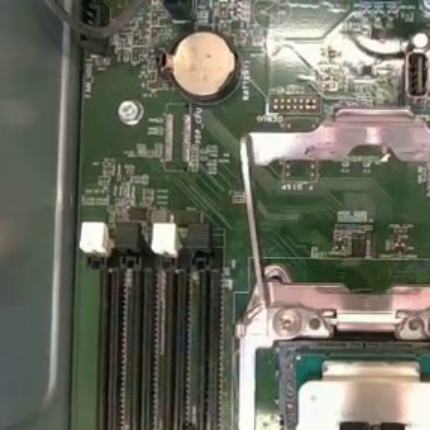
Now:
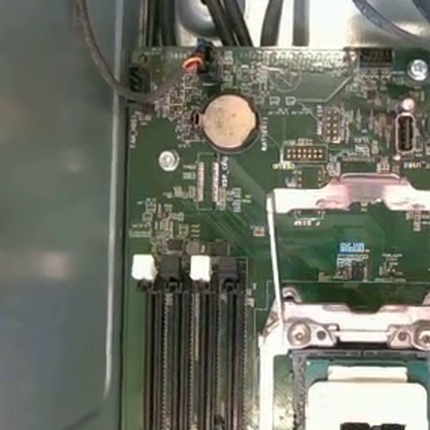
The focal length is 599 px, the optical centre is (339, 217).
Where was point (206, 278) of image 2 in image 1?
[172, 252]
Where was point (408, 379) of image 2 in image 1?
[421, 377]
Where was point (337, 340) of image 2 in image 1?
[334, 329]
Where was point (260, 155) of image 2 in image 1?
[242, 106]
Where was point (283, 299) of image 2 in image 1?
[266, 279]
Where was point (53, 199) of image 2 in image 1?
out of view
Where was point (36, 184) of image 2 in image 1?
out of view
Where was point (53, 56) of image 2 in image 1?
out of view
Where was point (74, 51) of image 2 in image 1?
out of view
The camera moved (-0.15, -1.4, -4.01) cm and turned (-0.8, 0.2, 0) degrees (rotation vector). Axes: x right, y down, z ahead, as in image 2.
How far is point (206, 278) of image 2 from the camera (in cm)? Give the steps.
Same point in image 1: (172, 252)
Lens distortion: small
Without the rotation = (172, 252) rotated by (0.8, -0.2, 0) degrees = (170, 244)
Shift in x = 170 - 206 = -36 px
Pixels from centre = 170 - 339 = -169 px
Depth = (focal length · move right - pixels from centre · move ahead) / shift = (599 · (-0.15) - (-169) · (-4.01)) / (-36) = (-89.85 - 677.69) / (-36) = -767.54 / (-36) = 21.3 cm
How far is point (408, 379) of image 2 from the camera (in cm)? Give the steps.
Same point in image 1: (421, 377)
Lens distortion: small
Without the rotation = (421, 377) rotated by (0.8, -0.2, 0) degrees = (419, 368)
Shift in x = 419 - 408 = 11 px
Pixels from centre = 419 - 339 = 80 px
Depth = (focal length · move right - pixels from centre · move ahead) / shift = (599 · (-0.15) - 80 · (-4.01)) / 11 = (-89.85 - (-320.8)) / 11 = 230.95 / 11 = 21.0 cm
